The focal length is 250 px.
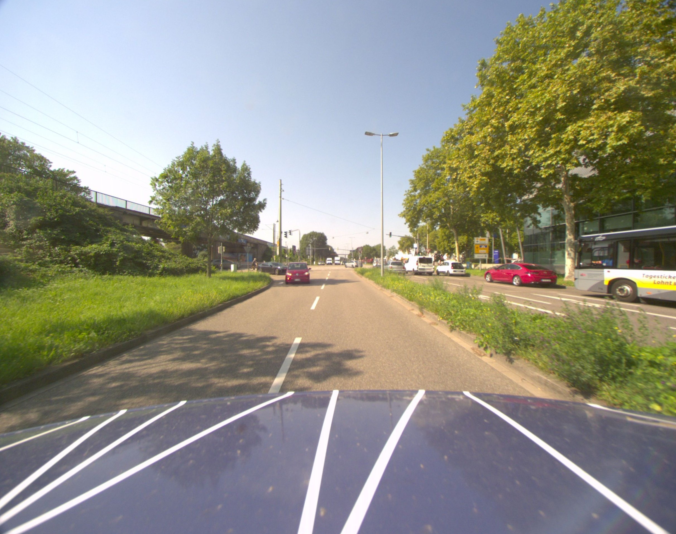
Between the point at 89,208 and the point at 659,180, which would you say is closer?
the point at 659,180

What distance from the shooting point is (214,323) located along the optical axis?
7.04m

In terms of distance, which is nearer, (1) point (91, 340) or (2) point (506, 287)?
(1) point (91, 340)

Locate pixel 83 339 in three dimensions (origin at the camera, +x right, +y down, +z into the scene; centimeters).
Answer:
(-451, 127, 449)

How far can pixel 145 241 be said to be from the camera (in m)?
18.4

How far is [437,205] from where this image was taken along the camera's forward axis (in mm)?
28786

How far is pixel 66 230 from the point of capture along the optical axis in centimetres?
1275

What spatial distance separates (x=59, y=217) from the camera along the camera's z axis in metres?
12.5

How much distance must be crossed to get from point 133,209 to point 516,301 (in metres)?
33.4

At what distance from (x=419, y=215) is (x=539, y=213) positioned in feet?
44.8

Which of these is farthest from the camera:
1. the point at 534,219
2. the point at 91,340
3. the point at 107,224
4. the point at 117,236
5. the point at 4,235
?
the point at 534,219

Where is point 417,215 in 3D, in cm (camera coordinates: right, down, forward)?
(1015, -652, 3244)

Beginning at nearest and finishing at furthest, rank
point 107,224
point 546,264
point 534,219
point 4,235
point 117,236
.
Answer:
point 4,235 → point 117,236 → point 107,224 → point 534,219 → point 546,264

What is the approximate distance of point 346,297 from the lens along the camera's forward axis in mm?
11204

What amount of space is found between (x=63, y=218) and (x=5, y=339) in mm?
11927

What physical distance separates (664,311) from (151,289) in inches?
742

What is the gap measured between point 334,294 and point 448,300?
5812mm

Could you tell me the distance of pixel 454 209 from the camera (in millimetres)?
33458

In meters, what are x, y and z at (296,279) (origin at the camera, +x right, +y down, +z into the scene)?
(-2.68, 0.77, 16.37)

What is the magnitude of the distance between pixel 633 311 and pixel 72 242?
76.0 ft

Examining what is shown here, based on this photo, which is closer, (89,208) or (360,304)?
(360,304)

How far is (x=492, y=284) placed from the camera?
1765 centimetres

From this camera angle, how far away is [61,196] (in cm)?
1448
